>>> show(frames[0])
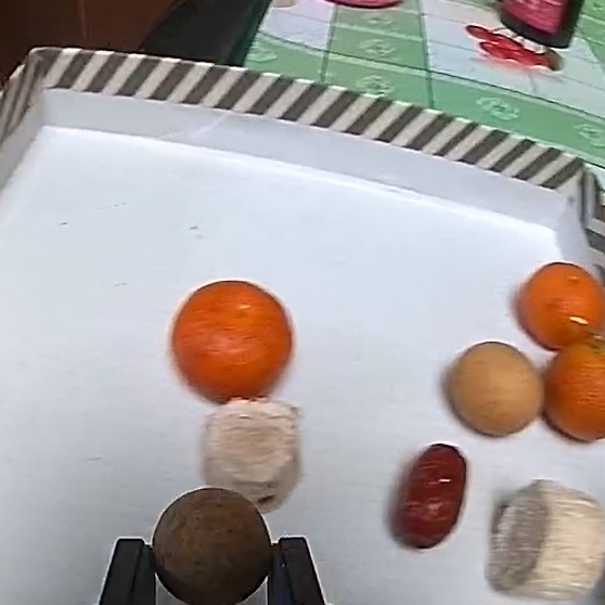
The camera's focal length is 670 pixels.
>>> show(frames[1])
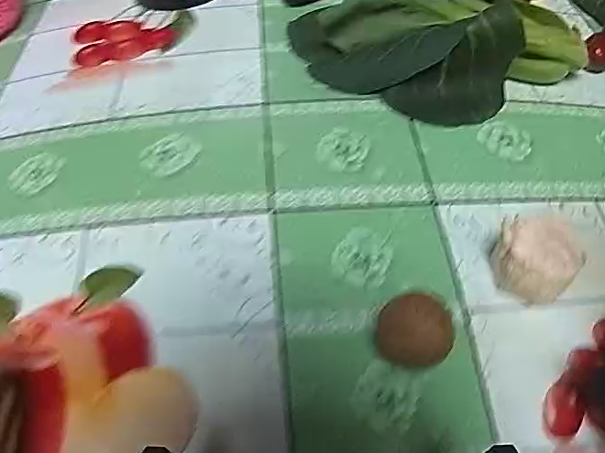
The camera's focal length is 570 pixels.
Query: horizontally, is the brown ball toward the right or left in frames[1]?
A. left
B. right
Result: B
